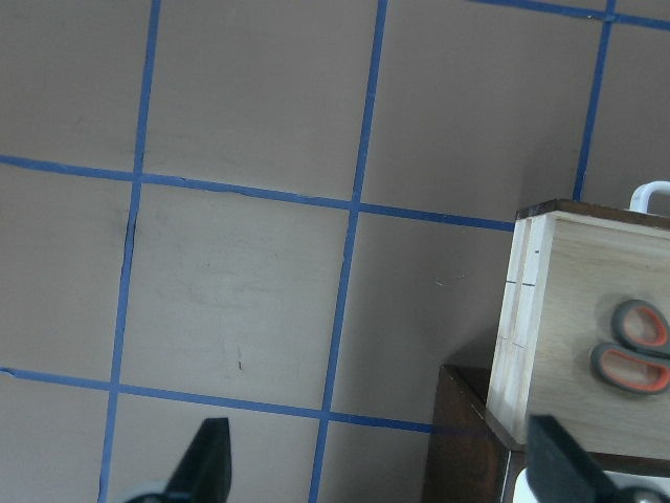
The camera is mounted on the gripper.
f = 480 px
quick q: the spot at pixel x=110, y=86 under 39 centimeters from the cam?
no
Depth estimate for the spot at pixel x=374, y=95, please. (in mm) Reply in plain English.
The camera is separated from the spot at pixel x=374, y=95 by 529 millimeters.
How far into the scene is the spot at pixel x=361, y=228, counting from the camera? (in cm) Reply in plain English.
The camera sees the spot at pixel x=361, y=228 at a depth of 54 centimeters.
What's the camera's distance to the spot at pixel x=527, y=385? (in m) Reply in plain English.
In camera coordinates, the spot at pixel x=527, y=385 has a depth of 0.37 meters.
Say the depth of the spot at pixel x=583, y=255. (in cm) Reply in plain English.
Measured from the camera, the spot at pixel x=583, y=255 is 43 centimeters away.
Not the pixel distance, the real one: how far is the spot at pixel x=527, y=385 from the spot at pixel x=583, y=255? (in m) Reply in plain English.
A straight line from the spot at pixel x=527, y=385 to the spot at pixel x=583, y=255 would be 0.13 meters long.
